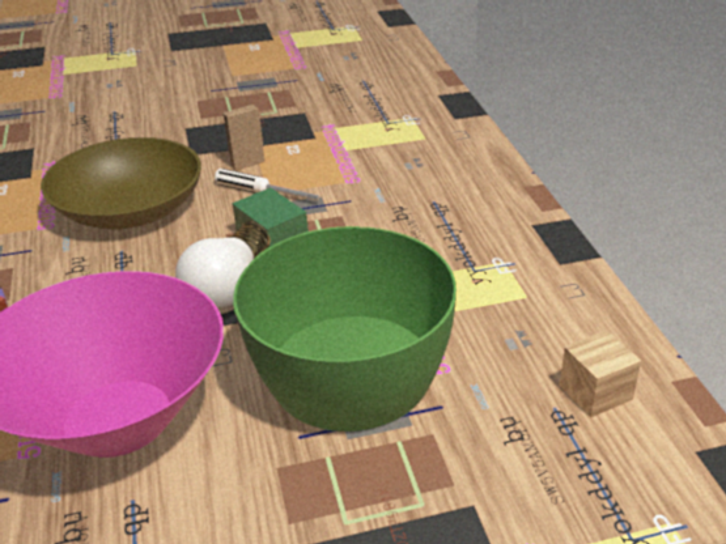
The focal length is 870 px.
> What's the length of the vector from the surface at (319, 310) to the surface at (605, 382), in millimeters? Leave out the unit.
209
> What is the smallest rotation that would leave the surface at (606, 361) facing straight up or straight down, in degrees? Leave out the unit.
0
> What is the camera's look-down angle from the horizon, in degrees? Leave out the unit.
36
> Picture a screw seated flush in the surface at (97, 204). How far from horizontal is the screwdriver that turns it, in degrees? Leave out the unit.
89
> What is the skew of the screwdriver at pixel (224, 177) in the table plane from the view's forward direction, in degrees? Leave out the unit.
63
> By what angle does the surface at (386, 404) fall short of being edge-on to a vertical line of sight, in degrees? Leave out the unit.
15
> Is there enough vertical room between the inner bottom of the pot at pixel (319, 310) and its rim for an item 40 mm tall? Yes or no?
yes
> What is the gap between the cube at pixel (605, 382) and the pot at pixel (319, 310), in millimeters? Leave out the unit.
74
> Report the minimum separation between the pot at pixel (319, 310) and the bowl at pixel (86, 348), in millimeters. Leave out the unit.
9
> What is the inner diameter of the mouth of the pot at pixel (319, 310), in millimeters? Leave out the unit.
136
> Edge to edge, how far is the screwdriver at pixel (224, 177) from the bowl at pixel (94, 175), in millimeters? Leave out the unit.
20
